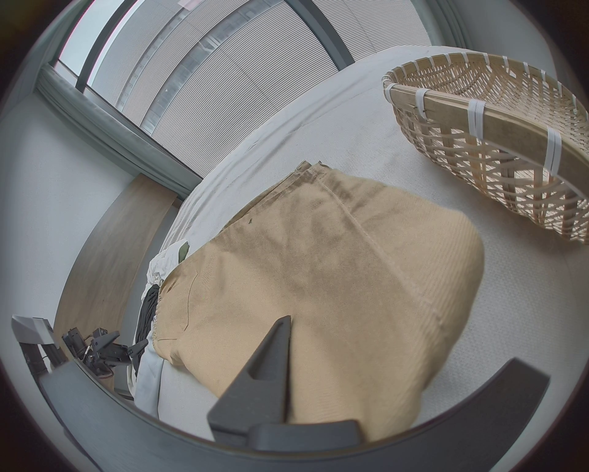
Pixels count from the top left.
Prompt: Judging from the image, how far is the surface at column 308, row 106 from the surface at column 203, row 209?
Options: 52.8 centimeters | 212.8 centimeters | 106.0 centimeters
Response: 52.8 centimeters

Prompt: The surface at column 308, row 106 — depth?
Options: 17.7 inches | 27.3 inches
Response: 17.7 inches

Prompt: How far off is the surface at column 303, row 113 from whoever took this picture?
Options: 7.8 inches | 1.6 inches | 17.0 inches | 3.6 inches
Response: 17.0 inches

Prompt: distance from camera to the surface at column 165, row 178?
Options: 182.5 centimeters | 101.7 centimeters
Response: 101.7 centimeters

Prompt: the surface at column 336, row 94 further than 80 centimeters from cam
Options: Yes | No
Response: No

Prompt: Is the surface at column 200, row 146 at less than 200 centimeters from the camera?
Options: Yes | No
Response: Yes

